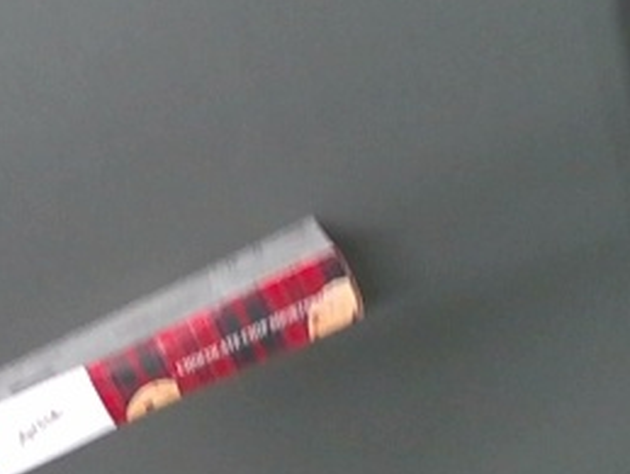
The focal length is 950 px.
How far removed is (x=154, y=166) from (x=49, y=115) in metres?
0.068

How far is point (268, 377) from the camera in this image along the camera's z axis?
1.952 feet

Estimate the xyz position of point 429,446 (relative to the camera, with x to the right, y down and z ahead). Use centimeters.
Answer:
(7.3, 13.6, 62.1)

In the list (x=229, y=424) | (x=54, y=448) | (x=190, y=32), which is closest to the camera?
(x=54, y=448)

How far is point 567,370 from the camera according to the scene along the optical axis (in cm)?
62.4

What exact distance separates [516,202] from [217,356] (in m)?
0.214

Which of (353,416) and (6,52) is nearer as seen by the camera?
(6,52)

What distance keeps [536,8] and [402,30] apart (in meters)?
0.078

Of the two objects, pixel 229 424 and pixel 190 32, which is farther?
pixel 229 424

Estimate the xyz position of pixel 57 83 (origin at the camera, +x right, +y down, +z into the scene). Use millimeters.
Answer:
(-149, -88, 537)

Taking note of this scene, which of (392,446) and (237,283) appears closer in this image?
(237,283)

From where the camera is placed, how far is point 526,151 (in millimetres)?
591

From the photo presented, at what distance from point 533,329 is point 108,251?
271mm

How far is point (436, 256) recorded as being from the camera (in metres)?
0.595

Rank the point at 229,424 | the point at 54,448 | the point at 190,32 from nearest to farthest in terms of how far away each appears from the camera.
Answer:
the point at 54,448 → the point at 190,32 → the point at 229,424

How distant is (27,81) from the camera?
0.534 metres

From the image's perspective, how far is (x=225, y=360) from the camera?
500 millimetres

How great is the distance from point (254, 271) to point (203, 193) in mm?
65

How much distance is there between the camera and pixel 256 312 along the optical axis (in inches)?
19.68

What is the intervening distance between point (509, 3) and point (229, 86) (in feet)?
0.543

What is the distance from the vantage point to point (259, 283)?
0.506 m

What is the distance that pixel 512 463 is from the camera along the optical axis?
0.632 m

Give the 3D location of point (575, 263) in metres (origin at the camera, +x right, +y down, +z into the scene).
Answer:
(0.157, 0.018, 0.610)
